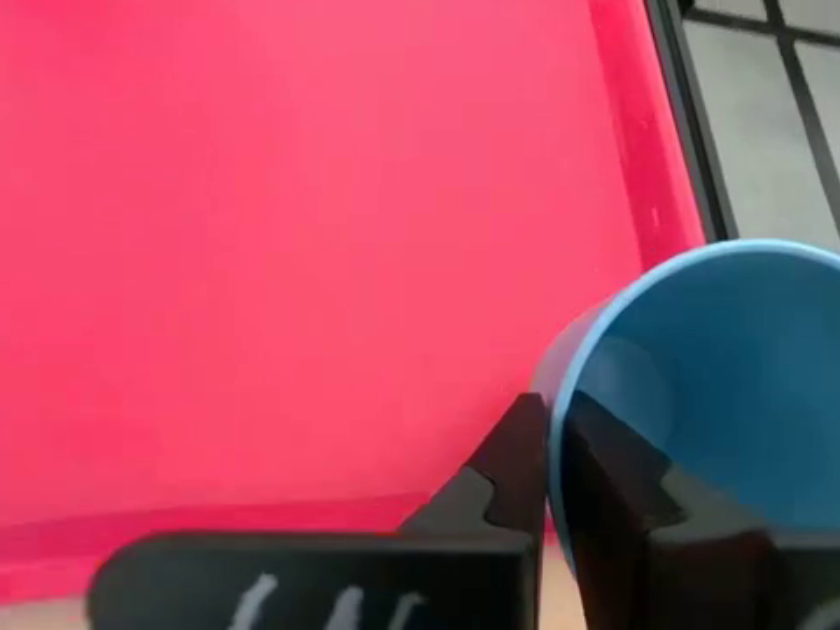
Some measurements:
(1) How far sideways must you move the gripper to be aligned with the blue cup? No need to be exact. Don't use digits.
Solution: right by five centimetres
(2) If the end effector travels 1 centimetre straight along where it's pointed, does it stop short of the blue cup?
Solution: yes
